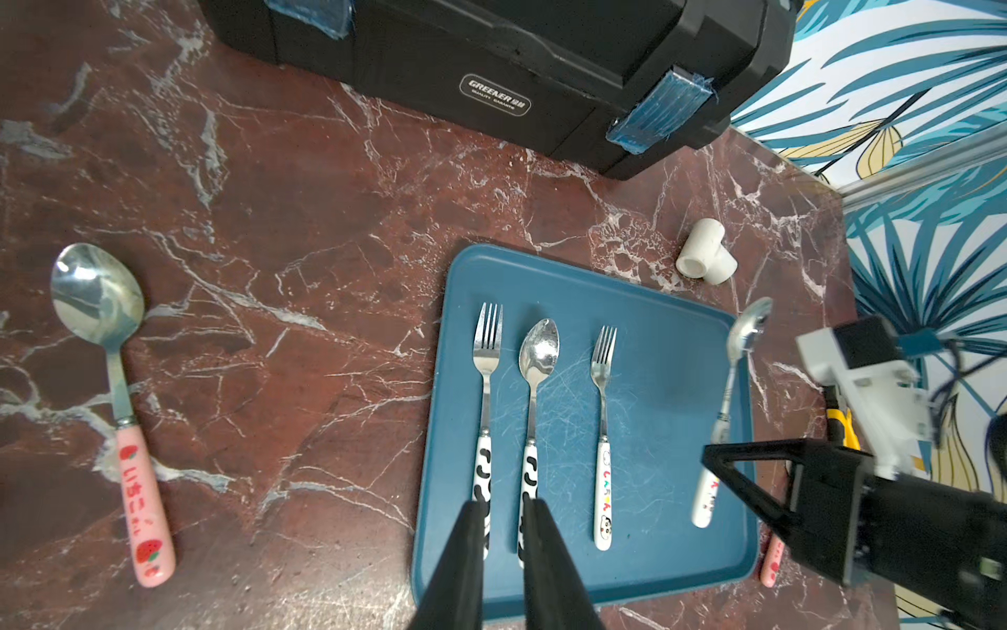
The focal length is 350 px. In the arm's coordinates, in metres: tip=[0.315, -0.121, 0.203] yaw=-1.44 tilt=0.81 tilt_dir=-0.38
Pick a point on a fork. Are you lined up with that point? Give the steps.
Fork: pixel (606, 337)
Going straight down, the gripper lands at: (386, 441)
Gap right in the picture: about 0.195 m
Gap up in the picture: about 0.080 m
Picture right, in the arm's axes = (cos(yaw), sin(yaw)) = (cos(-1.44), sin(-1.44)) = (0.130, -0.991)
Picture up, in the arm's axes = (-sin(yaw), cos(yaw)) = (0.991, 0.130)
Move = gap right * picture right + gap up * picture up = 0.195 * (0.130, -0.991) + 0.080 * (0.991, 0.130) = (0.105, -0.183) m
New position = tip + move = (0.315, -0.121) + (0.105, -0.183) = (0.420, -0.304) m
Distance to move = sqrt(0.105^2 + (-0.183)^2) = 0.211 m
Lined up (within 0.02 m)? 0.211 >= 0.02, so no
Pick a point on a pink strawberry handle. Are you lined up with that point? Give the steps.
Pink strawberry handle: pixel (152, 549)
Going straight down, the gripper lands at: (386, 441)
Gap right in the picture: about -0.120 m
Gap up in the picture: about -0.045 m
Picture right, in the arm's axes = (cos(yaw), sin(yaw)) = (cos(-1.44), sin(-1.44)) = (0.130, -0.991)
Picture up, in the arm's axes = (-sin(yaw), cos(yaw)) = (0.991, 0.130)
Move = gap right * picture right + gap up * picture up = -0.120 * (0.130, -0.991) + (-0.045) * (0.991, 0.130) = (-0.060, 0.113) m
New position = tip + move = (0.315, -0.121) + (-0.060, 0.113) = (0.255, -0.008) m
Distance to move = sqrt((-0.060)^2 + 0.113^2) = 0.128 m
Lined up (within 0.02 m)? 0.128 >= 0.02, so no
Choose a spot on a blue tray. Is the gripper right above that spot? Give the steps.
Blue tray: pixel (666, 556)
Going straight down, the gripper lands at: (386, 441)
Gap right in the picture: about 0.264 m
Gap up in the picture: about -0.113 m
Picture right, in the arm's axes = (cos(yaw), sin(yaw)) = (cos(-1.44), sin(-1.44)) = (0.130, -0.991)
Picture up, in the arm's axes = (-sin(yaw), cos(yaw)) = (0.991, 0.130)
Move = gap right * picture right + gap up * picture up = 0.264 * (0.130, -0.991) + (-0.113) * (0.991, 0.130) = (-0.078, -0.276) m
New position = tip + move = (0.315, -0.121) + (-0.078, -0.276) = (0.237, -0.397) m
Distance to move = sqrt((-0.078)^2 + (-0.276)^2) = 0.287 m
Lined up (within 0.02 m)? 0.287 >= 0.02, so no
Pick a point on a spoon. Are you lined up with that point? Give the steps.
Spoon: pixel (96, 290)
Going straight down, the gripper lands at: (386, 441)
Gap right in the picture: about -0.160 m
Gap up in the picture: about 0.084 m
Picture right, in the arm's axes = (cos(yaw), sin(yaw)) = (cos(-1.44), sin(-1.44)) = (0.130, -0.991)
Picture up, in the arm's axes = (-sin(yaw), cos(yaw)) = (0.991, 0.130)
Move = gap right * picture right + gap up * picture up = -0.160 * (0.130, -0.991) + 0.084 * (0.991, 0.130) = (0.062, 0.169) m
New position = tip + move = (0.315, -0.121) + (0.062, 0.169) = (0.377, 0.048) m
Distance to move = sqrt(0.062^2 + 0.169^2) = 0.180 m
Lined up (within 0.02 m)? 0.180 >= 0.02, so no
